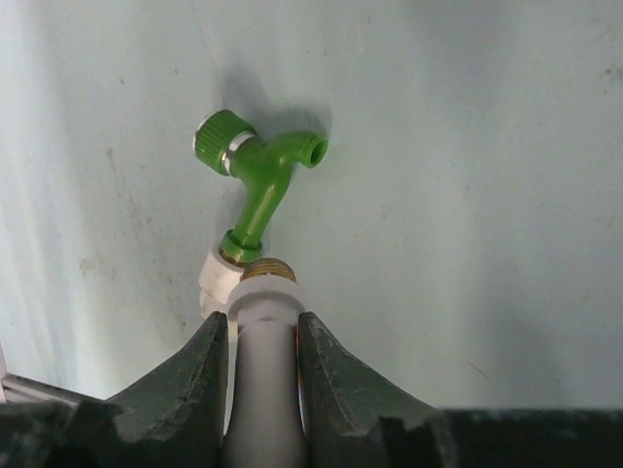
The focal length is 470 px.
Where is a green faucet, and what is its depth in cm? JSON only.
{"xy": [231, 148], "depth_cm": 29.2}
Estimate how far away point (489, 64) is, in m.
0.213
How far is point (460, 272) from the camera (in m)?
0.241
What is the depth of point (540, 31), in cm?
19.7
